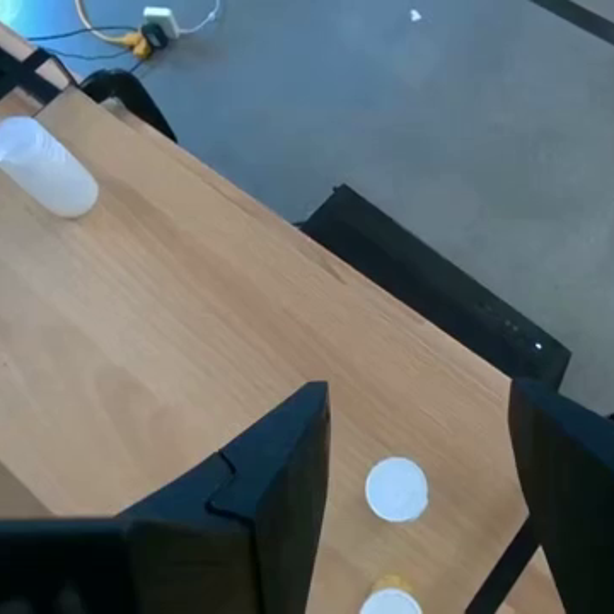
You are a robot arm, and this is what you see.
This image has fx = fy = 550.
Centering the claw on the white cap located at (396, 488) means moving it 2 millimeters left and 99 millimeters down.
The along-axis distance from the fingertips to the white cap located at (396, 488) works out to 97 millimeters.
